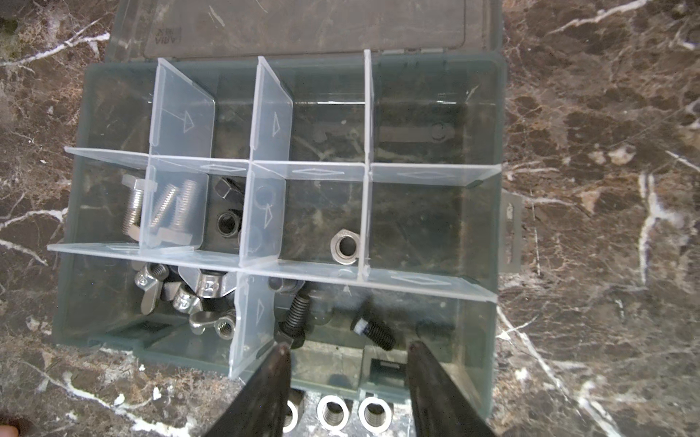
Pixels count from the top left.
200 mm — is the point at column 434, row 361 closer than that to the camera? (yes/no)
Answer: yes
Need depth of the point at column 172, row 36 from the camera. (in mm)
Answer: ~234 mm
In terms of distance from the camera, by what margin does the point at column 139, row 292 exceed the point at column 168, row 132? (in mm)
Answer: ~46 mm
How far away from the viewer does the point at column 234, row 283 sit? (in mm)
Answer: ~201 mm
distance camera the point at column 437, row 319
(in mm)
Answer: ~183 mm
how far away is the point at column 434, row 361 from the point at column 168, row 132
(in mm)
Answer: ~208 mm
